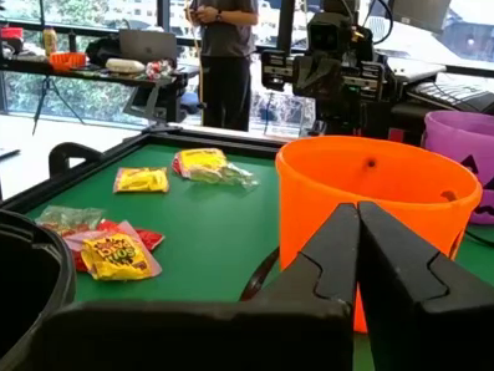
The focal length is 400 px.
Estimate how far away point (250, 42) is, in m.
2.695
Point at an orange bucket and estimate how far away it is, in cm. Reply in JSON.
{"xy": [339, 169], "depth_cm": 44.1}
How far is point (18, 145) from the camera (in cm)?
304.6
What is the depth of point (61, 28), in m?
3.332
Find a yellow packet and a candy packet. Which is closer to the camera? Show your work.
Yellow packet: pixel (111, 253), depth ≈ 38.0 cm
Candy packet: pixel (199, 164), depth ≈ 64.3 cm
Depths: 38.0 < 64.3
Closer to the camera: yellow packet
